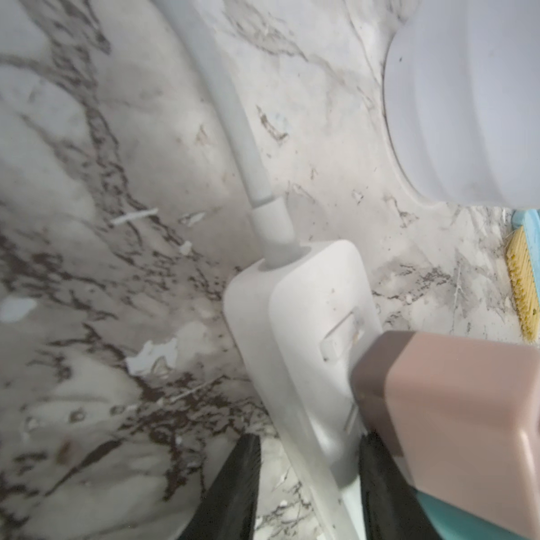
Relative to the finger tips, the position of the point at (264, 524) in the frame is lower.
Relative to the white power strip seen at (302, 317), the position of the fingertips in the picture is lower.
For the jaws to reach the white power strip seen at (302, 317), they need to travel 0 inches to the left, 2 inches up and 0 inches forward.
